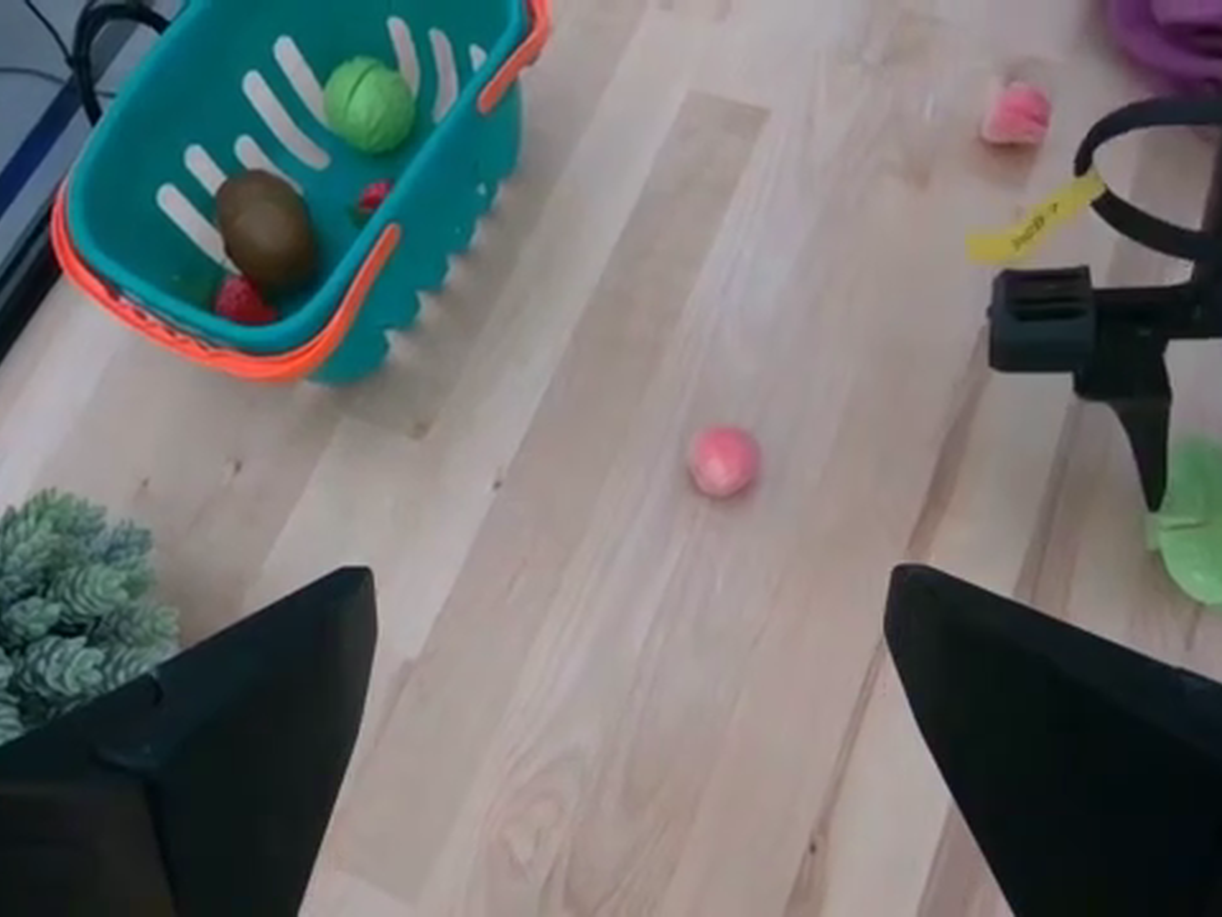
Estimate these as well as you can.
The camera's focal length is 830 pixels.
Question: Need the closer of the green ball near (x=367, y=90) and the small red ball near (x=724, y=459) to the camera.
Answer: the small red ball

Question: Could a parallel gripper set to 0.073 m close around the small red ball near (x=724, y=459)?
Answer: yes

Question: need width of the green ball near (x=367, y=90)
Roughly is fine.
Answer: 0.05 m

